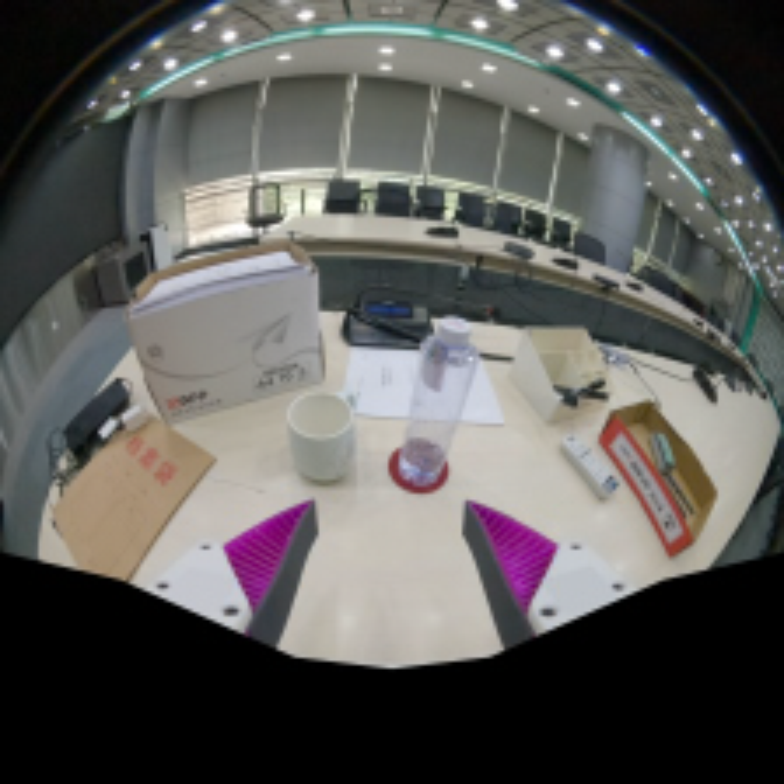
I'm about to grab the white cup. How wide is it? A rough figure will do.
8 cm

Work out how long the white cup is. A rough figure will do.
12 cm

